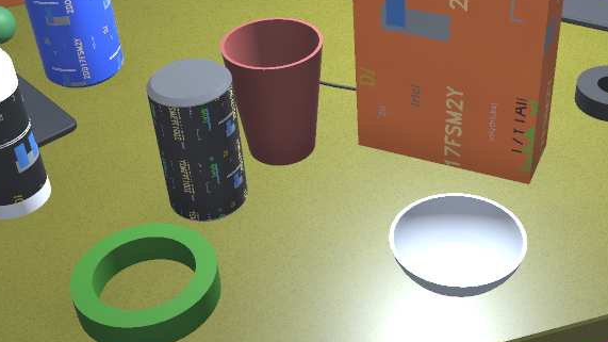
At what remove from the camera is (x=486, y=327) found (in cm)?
61.7

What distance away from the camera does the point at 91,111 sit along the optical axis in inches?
34.29

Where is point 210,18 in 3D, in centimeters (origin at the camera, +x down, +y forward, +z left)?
(-17.6, 100.7, 10.8)

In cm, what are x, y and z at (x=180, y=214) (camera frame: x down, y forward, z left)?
(3.6, 72.8, 10.2)

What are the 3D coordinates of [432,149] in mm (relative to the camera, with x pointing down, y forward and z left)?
(-19, 760, -113)

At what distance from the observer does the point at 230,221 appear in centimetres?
72.7

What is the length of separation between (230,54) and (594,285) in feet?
1.16

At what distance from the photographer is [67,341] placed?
0.64 metres

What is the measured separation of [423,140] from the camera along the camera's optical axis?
759 mm

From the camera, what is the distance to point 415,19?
0.69 meters

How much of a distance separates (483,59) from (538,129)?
0.266ft

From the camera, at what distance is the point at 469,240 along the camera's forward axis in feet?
2.23

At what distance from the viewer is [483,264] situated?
66.0 centimetres

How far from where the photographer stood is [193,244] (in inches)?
26.46
